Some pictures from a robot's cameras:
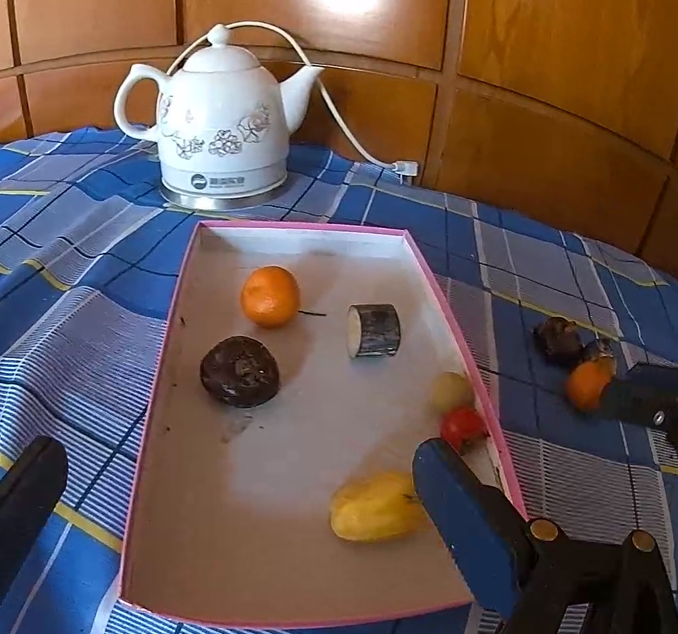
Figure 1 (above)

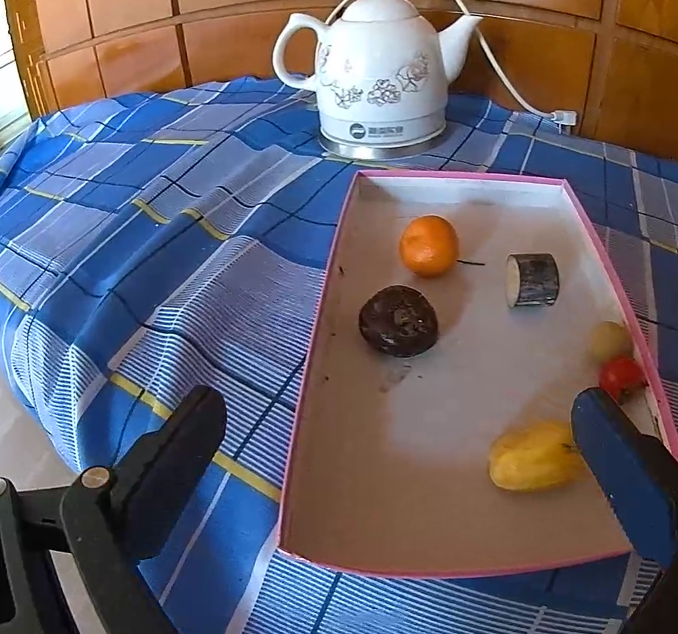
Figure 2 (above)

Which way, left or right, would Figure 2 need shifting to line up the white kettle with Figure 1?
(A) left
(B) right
(A)
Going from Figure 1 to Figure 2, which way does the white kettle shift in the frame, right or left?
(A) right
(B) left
(A)
